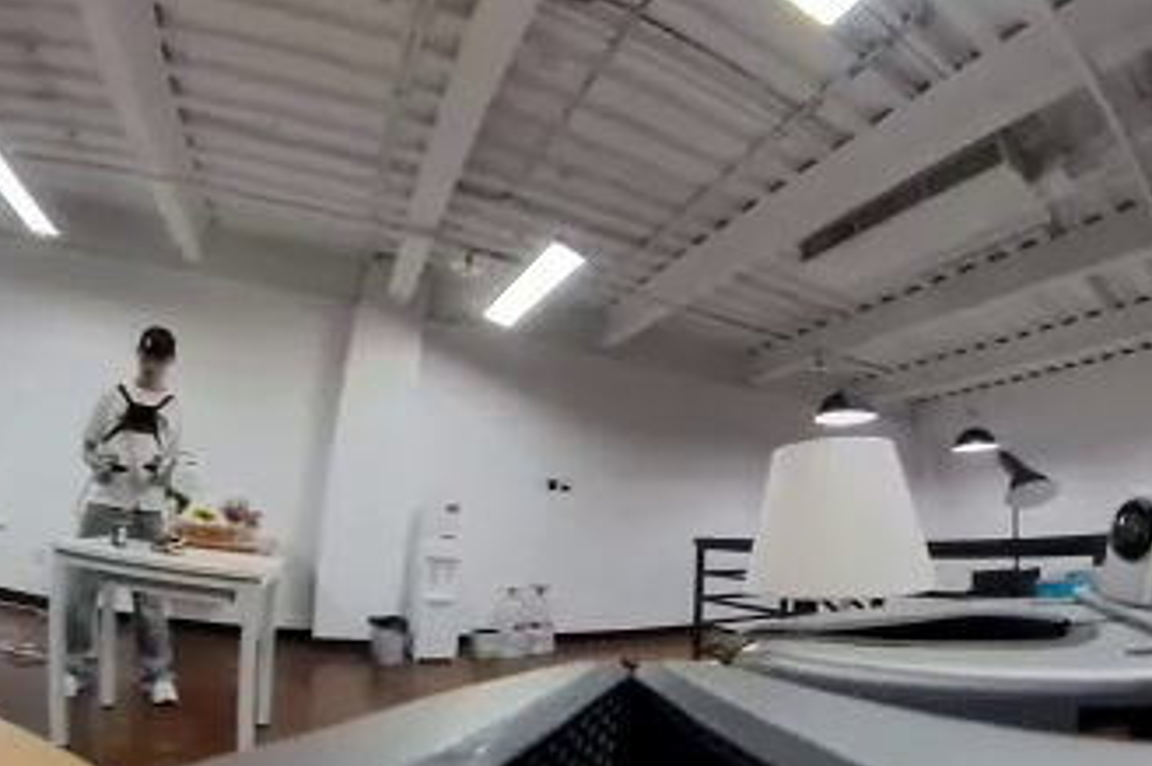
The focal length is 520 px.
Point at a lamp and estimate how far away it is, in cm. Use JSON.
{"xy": [842, 526], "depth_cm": 48.7}
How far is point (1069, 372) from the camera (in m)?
4.058
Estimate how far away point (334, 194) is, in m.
2.888
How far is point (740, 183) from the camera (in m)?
2.757
